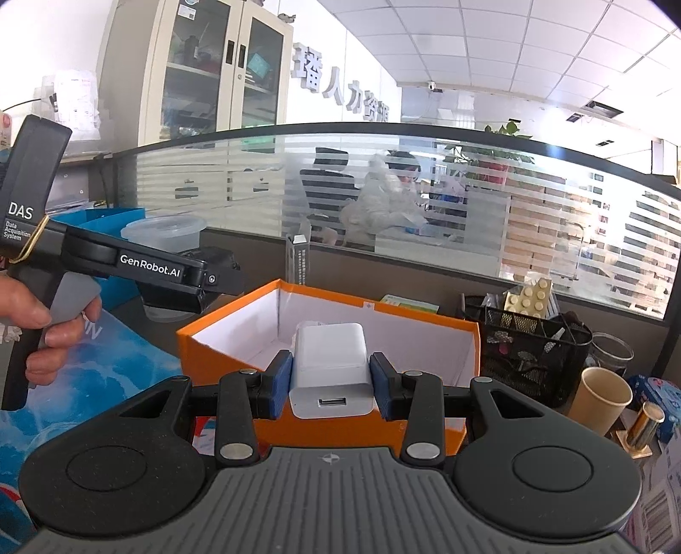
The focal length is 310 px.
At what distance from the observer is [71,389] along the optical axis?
0.31 m

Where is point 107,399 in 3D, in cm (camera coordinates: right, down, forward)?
(-28.1, 14.8, 31.6)

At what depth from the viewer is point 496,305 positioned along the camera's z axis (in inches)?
16.48

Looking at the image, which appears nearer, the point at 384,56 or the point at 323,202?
the point at 323,202

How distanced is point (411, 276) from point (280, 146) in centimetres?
33.2

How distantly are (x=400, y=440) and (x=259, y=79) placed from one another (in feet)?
4.94

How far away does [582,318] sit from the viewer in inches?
14.71

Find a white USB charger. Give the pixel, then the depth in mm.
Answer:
(331, 371), 125 mm

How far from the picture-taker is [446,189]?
1.451ft

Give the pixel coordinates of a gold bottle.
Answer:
(645, 422)

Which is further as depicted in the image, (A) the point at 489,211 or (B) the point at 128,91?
(B) the point at 128,91

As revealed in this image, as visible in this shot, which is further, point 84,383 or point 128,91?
point 128,91

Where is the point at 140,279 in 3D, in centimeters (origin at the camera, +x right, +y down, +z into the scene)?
(-10.0, -0.2, 14.9)

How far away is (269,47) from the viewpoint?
1180mm

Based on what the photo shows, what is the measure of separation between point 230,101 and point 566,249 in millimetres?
1227

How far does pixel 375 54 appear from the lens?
3.13 metres

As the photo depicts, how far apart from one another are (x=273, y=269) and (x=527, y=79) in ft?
14.11

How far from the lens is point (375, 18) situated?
7.311 ft

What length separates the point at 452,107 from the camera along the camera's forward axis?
159.90 inches
